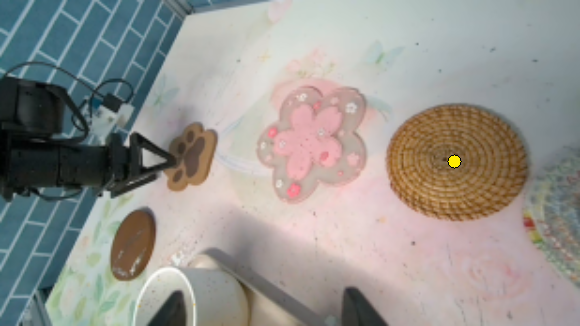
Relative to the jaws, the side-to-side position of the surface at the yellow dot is 18.5 cm right.
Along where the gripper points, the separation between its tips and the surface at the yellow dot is 16.2 cm.
